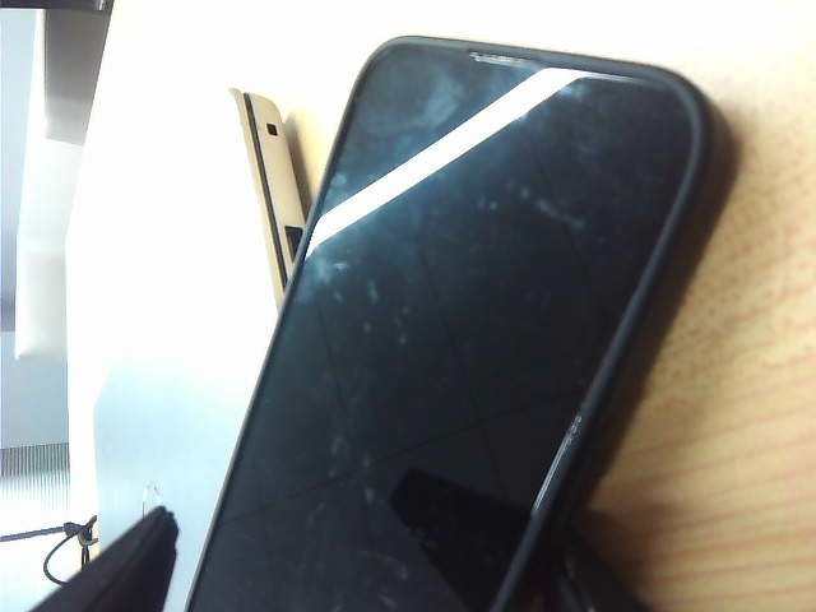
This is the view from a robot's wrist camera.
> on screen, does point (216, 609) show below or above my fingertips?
Below
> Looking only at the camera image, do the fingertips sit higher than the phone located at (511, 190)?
No
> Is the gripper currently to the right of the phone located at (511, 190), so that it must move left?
No
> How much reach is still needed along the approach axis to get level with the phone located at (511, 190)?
1.0 inches
